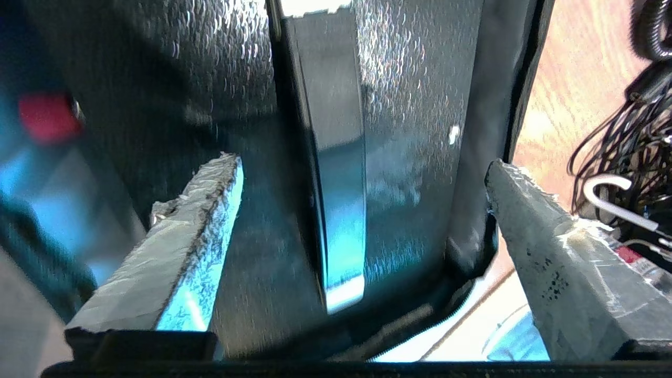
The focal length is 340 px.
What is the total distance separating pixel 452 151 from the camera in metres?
0.194

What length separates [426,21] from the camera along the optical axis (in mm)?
142

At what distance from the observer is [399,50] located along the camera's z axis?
144mm

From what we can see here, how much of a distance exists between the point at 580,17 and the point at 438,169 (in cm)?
33.7

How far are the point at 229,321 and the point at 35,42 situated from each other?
15.3 cm

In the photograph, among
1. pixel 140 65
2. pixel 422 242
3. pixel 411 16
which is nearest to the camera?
pixel 140 65

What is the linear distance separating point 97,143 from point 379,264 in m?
0.163

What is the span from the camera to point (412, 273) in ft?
0.787

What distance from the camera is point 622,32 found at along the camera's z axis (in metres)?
0.416

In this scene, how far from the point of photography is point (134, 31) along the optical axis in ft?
0.340

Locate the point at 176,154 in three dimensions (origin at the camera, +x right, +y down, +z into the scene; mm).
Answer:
(-62, -15, 130)

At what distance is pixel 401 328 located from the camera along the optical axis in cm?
24.8

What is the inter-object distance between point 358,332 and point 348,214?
0.365 feet

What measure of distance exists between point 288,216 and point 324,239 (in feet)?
0.078

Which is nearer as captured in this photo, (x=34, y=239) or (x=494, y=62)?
(x=34, y=239)

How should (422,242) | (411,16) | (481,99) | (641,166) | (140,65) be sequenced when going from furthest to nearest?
(641,166), (422,242), (481,99), (411,16), (140,65)

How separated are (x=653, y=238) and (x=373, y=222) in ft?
1.964

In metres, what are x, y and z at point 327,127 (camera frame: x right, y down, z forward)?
(-0.004, -0.028, 0.145)

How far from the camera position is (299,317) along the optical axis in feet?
0.701

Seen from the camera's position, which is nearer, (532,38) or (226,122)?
(226,122)

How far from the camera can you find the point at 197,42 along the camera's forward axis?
112 mm

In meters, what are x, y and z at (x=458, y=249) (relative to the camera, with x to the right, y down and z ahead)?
(0.088, 0.041, 0.245)

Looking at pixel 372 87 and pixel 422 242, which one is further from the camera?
pixel 422 242
